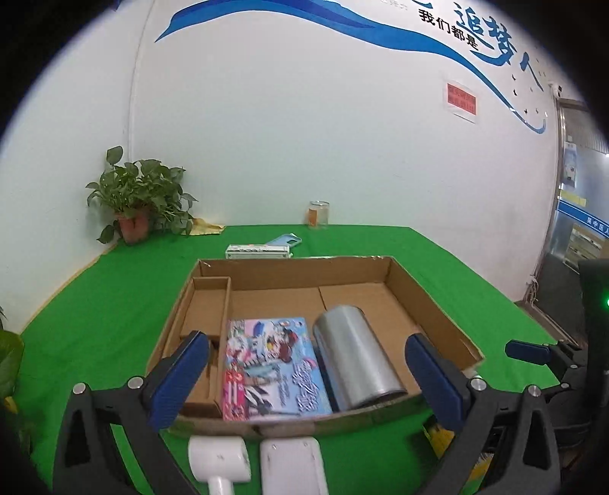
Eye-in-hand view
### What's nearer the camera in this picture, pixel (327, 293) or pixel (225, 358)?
Pixel (225, 358).

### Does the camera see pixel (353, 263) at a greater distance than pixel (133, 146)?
Nope.

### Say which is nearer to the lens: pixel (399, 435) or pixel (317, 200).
Pixel (399, 435).

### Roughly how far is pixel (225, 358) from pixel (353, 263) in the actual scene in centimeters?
34.3 cm.

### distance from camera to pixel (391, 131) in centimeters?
86.9 cm.

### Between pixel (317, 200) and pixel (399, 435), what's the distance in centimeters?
89.7 cm.

